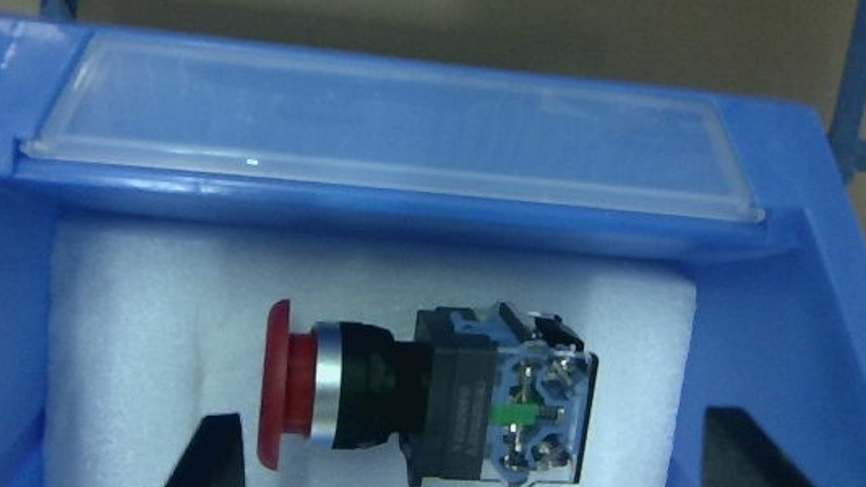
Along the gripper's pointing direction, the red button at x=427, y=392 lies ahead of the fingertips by 1.9 cm.
